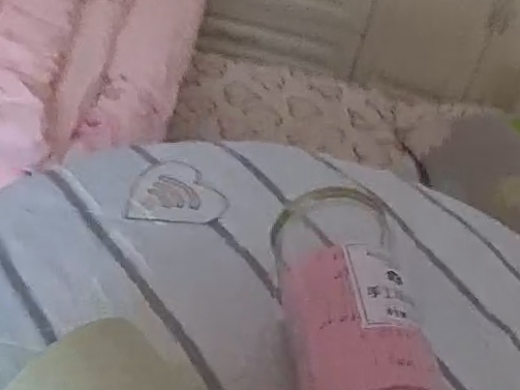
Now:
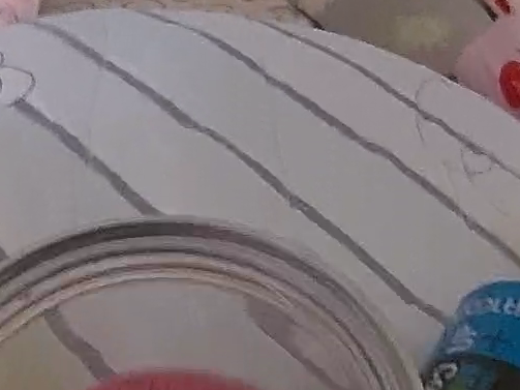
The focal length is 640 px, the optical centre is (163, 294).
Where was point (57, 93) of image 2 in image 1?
[247, 222]
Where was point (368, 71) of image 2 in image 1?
[495, 249]
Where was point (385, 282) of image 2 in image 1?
out of view
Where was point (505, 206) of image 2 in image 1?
out of view
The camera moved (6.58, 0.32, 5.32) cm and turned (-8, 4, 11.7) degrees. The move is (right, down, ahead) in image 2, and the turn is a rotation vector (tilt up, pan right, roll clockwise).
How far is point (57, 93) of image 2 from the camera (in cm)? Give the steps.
Match in image 1: (247, 222)
Lens distortion: too large to triangulate
Depth ≈ 32.9 cm
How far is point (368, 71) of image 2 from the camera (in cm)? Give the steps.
Match in image 1: (495, 249)
Lens distortion: too large to triangulate
Depth ≈ 37.0 cm
